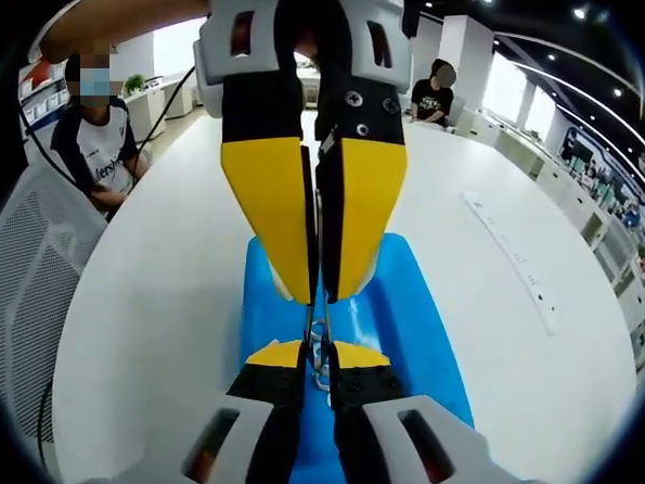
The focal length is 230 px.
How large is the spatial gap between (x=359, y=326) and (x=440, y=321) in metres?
0.069

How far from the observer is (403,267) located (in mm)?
169

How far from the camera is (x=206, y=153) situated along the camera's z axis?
14.60 inches

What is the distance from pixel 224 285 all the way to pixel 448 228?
0.283 metres

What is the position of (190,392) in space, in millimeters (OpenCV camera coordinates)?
(-95, 109, 118)

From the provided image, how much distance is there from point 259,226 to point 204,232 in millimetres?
207

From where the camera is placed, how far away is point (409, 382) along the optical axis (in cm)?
13.8

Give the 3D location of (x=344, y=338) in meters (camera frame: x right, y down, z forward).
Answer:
(0.017, 0.074, 0.165)

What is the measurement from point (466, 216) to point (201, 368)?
388 mm

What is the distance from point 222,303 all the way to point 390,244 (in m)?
0.148

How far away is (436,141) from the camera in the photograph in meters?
0.577

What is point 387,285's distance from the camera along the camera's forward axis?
191 mm

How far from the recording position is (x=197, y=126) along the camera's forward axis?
1.625 feet

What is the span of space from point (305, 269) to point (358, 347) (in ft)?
0.189

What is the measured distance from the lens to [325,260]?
71 millimetres

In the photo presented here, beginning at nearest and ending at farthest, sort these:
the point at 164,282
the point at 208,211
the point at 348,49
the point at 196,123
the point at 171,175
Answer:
1. the point at 348,49
2. the point at 164,282
3. the point at 208,211
4. the point at 171,175
5. the point at 196,123

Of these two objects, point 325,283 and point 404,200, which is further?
point 404,200

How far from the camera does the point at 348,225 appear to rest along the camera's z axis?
2.45 inches

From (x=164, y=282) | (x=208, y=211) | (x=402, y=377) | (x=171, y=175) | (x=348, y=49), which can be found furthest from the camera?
(x=171, y=175)

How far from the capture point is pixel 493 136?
203.0cm

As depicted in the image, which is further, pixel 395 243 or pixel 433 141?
pixel 433 141

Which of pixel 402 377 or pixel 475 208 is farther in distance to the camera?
pixel 475 208

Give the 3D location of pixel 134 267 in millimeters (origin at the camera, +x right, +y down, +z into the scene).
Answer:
(-199, 28, 183)
